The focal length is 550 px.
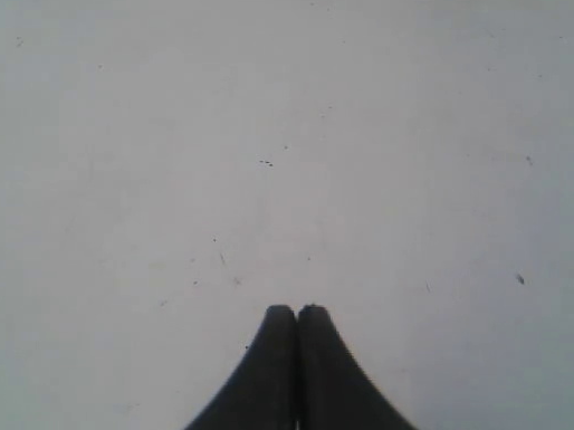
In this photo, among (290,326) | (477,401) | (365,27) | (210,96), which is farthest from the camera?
(365,27)

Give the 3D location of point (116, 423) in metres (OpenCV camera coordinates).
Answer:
(-0.068, 0.083, 0.223)

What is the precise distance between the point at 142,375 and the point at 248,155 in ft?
0.433

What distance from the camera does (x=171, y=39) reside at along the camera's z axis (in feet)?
1.313

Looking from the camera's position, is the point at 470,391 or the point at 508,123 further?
the point at 508,123

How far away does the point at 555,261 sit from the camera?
0.246m

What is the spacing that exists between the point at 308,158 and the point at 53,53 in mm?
230

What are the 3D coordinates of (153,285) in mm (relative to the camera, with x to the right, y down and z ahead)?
(-63, 33, 263)

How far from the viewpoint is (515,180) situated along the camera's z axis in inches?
10.90

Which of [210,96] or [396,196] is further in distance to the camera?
[210,96]

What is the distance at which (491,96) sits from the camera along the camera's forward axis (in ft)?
1.045

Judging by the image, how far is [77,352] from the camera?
24.5 centimetres

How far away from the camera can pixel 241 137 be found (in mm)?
321

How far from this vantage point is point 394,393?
21.8cm

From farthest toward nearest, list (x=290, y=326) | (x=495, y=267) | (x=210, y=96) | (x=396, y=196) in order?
(x=210, y=96) → (x=396, y=196) → (x=495, y=267) → (x=290, y=326)

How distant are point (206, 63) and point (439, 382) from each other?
0.848 ft

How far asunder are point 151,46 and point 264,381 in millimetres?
358

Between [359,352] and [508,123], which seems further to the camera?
[508,123]

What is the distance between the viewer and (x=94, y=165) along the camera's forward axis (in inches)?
12.63

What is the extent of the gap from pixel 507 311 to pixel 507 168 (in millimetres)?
83

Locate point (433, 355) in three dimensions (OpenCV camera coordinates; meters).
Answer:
(0.059, 0.057, 0.225)

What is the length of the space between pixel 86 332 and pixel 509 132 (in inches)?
9.33

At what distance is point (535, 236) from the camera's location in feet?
0.837
